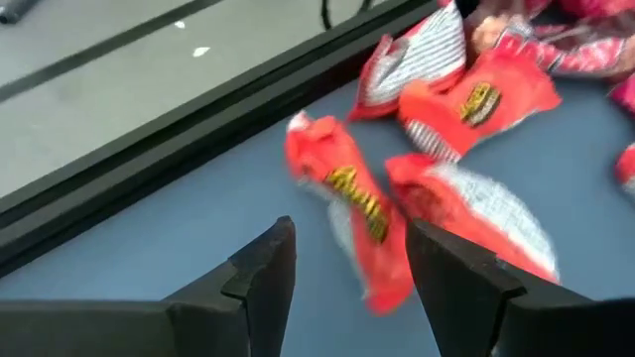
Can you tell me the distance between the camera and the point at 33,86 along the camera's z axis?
3.829 feet

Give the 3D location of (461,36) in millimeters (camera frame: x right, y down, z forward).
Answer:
(66, -68, 148)

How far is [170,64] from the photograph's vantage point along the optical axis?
119.5cm

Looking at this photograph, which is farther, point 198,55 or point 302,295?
point 198,55

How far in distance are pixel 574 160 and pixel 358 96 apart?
0.349 feet

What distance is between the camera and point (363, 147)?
5.91 inches

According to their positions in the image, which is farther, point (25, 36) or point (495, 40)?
point (25, 36)

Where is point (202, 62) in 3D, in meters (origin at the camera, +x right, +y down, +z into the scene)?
(-0.439, -0.447, 1.203)

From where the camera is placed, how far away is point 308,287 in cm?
12.7

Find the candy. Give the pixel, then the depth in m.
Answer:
(349, 202), 0.119 m

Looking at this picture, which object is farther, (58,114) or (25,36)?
(25,36)

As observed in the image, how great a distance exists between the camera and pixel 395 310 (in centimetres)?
12.5

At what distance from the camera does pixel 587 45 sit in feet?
0.475

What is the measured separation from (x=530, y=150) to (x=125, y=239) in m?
0.185

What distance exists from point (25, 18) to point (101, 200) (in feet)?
5.711

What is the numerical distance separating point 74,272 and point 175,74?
1.219 metres

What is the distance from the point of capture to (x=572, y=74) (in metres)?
0.147

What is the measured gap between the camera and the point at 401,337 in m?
0.121
